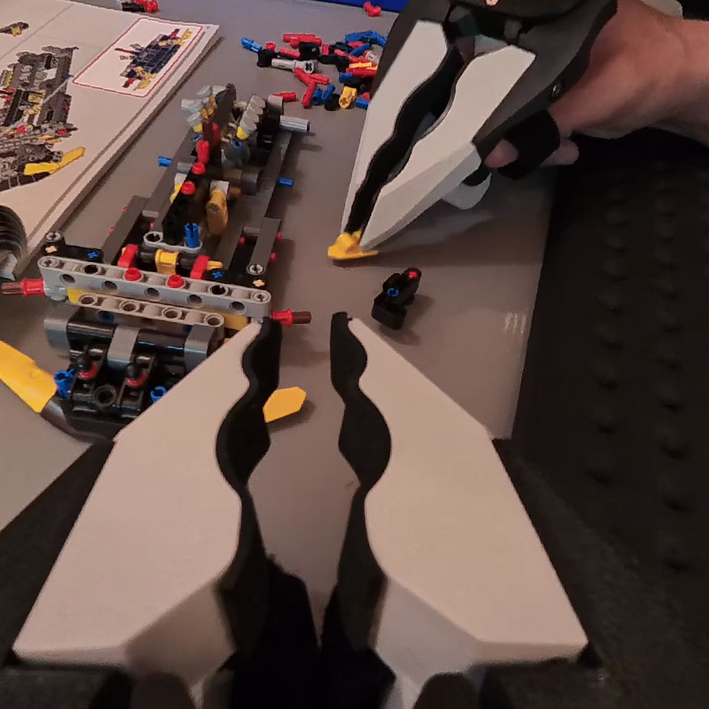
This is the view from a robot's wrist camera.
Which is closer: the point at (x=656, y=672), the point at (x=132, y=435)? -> the point at (x=656, y=672)
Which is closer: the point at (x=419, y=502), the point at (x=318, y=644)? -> the point at (x=419, y=502)
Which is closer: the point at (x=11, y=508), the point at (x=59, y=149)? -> the point at (x=11, y=508)
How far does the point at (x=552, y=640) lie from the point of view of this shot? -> 0.065 m
